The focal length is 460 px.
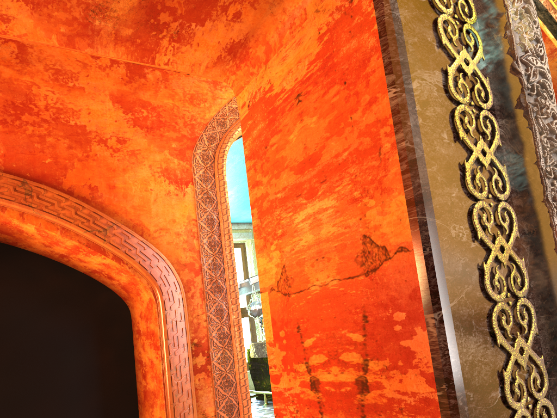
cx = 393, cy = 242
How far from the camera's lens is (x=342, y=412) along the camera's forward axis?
169 cm

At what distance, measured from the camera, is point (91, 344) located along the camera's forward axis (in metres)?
4.13

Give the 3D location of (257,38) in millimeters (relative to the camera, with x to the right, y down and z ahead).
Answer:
(-589, -875, 1996)

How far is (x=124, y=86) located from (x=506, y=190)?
3.76 metres

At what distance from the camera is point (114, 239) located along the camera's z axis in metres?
3.67

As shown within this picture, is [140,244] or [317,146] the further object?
[140,244]

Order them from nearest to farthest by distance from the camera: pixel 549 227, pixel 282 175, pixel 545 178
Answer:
pixel 545 178 → pixel 549 227 → pixel 282 175

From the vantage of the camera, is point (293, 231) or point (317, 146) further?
point (293, 231)

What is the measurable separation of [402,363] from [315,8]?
1.34 m

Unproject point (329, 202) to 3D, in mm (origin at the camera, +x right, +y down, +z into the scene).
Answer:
(-227, -147, 1724)

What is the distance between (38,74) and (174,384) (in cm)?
266

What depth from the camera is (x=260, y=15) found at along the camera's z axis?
6.10 feet

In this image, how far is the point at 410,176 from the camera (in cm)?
141

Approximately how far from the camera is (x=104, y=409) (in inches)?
161

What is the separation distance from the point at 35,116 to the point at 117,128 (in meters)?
0.55

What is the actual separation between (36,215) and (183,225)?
1.03 metres

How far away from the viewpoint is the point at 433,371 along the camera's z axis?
135cm

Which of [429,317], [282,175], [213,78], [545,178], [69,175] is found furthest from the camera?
[69,175]

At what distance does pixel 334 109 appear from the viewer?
169cm

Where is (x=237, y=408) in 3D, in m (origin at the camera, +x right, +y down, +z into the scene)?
(-1.30, 1.44, 4.03)

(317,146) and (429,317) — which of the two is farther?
(317,146)

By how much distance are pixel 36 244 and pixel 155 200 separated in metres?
0.95

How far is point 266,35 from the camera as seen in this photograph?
197cm
